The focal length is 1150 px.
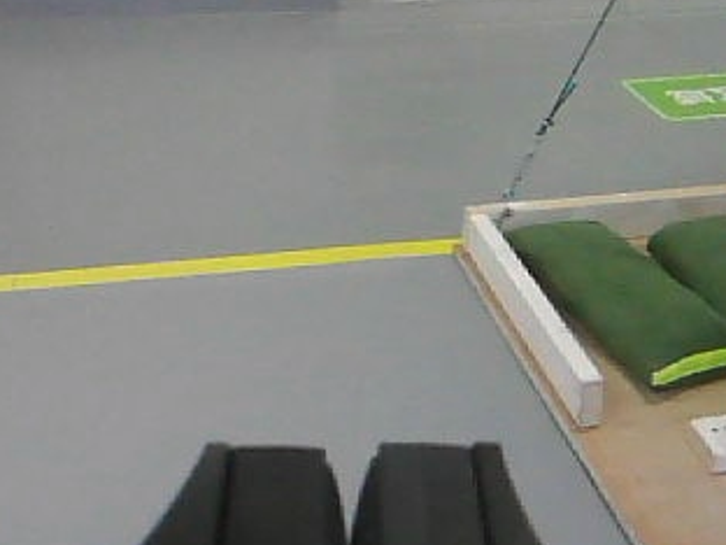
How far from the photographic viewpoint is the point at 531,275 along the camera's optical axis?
188.2cm

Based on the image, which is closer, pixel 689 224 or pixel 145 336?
pixel 145 336

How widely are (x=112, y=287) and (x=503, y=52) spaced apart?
140.7cm

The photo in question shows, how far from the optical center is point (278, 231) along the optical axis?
81.11 inches

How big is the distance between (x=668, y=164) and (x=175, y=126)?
1041 mm

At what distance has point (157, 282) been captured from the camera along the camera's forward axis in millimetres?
1895

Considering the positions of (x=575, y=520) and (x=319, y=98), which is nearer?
(x=575, y=520)

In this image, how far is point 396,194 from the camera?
2192mm

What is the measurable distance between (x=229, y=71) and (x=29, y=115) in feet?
1.664

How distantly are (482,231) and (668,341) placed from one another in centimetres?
40.2

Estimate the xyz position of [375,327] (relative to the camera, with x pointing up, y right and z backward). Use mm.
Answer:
(-85, 19, -1791)

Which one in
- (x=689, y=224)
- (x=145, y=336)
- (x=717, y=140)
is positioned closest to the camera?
(x=145, y=336)

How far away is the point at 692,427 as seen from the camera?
5.000 feet

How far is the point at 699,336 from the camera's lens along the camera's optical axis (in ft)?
5.291

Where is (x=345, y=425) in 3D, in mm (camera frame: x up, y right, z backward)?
(-208, -25, -1574)

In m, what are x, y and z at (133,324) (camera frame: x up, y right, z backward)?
(-0.081, -0.357, -1.787)

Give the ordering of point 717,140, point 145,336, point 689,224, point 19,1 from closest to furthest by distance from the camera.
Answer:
point 145,336 → point 689,224 → point 717,140 → point 19,1

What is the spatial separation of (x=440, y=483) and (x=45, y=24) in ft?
10.206

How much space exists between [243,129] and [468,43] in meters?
0.798

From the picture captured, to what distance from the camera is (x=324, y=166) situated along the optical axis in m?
2.304

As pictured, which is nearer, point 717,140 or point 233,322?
point 233,322

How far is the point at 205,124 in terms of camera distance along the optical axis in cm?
247.8

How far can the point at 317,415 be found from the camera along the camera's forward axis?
1.589 meters
